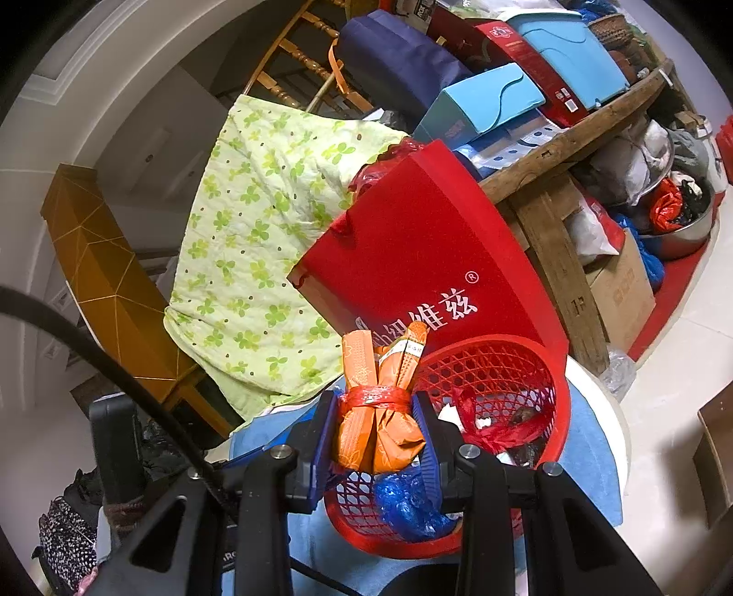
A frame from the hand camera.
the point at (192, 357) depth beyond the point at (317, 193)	49 cm
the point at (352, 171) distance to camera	62 cm
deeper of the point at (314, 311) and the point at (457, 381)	The point at (314, 311)
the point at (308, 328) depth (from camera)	119 cm
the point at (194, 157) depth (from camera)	237 cm
